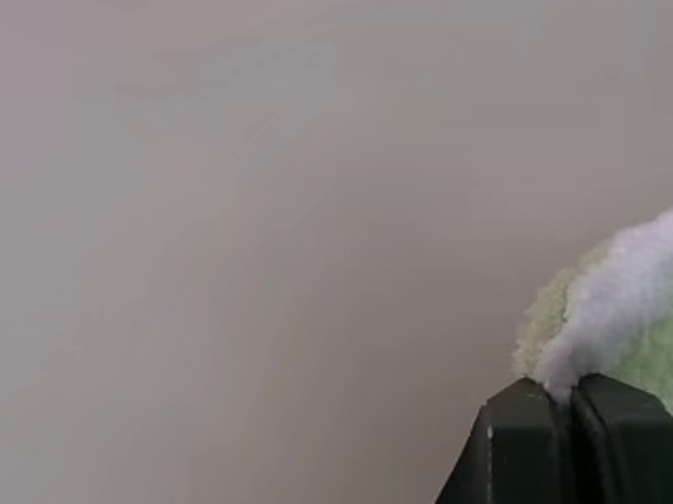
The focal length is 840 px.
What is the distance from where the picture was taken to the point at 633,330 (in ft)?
0.289

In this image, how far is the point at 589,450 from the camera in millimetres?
72

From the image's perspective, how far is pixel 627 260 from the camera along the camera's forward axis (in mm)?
90

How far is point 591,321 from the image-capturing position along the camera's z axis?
8.6 centimetres

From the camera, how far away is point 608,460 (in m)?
0.067

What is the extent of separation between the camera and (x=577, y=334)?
8.5 cm

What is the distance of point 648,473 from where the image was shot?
0.215 feet
